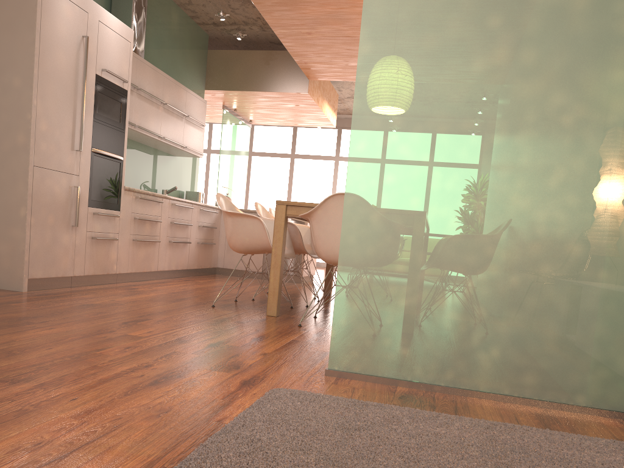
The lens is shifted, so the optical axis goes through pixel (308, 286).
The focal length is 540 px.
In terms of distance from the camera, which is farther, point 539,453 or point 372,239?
point 372,239

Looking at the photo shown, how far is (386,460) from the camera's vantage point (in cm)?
133

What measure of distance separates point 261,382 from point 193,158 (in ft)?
20.8

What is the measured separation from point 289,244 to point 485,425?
2.88 m

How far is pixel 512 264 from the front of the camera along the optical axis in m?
2.04

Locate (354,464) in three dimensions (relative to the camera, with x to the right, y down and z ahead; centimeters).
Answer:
(11, 43, 129)

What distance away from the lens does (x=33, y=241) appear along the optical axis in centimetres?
389

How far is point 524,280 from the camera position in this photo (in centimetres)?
203

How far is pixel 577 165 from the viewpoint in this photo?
1969mm

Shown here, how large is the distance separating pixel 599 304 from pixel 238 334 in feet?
5.80

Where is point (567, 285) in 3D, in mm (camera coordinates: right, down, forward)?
(963, -3, 2001)

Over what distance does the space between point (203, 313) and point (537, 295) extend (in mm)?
2247

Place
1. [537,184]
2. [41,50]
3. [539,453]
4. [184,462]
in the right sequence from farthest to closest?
[41,50] > [537,184] > [539,453] > [184,462]

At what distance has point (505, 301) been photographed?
205 centimetres

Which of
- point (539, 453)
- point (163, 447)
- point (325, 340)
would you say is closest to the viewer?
point (163, 447)

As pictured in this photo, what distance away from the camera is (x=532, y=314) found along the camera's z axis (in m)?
2.03

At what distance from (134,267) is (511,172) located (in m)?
4.07

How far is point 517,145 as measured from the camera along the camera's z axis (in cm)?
201

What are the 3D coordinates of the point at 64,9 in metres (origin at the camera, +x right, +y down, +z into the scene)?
(-1.79, -2.03, 3.94)

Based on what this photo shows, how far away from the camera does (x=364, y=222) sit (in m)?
2.16

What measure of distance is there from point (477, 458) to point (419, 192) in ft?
3.53

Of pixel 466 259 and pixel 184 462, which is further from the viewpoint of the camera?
pixel 466 259

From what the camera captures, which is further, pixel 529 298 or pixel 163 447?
pixel 529 298
